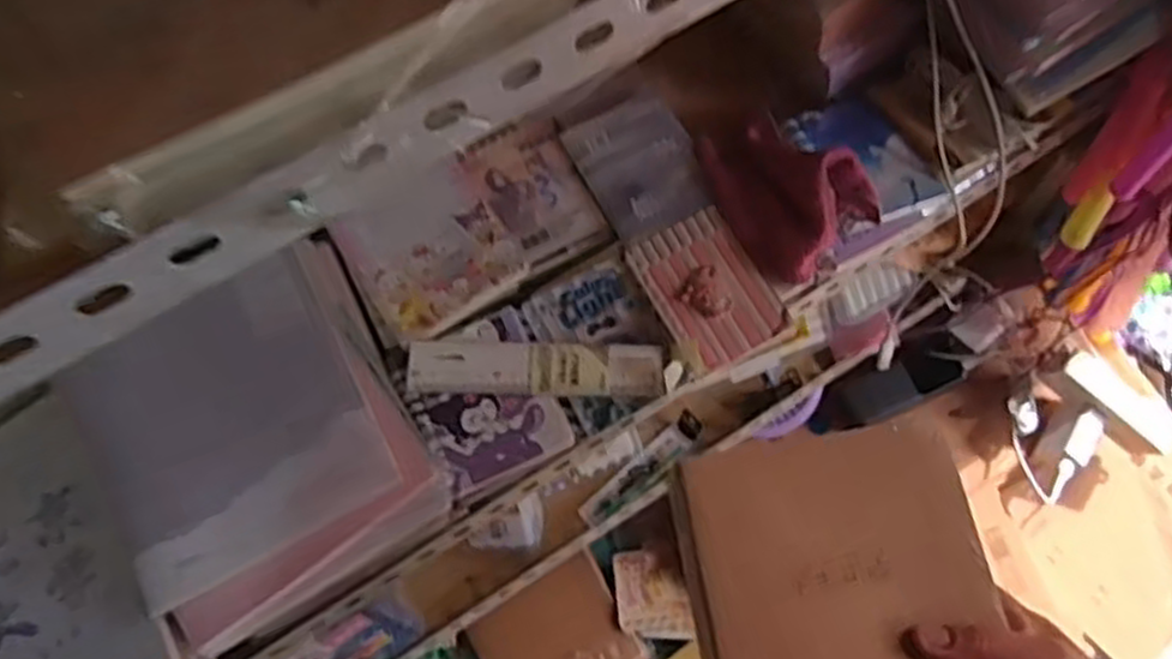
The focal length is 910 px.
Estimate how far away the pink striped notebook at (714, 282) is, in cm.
61.8
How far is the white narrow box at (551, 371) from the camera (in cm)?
58.8
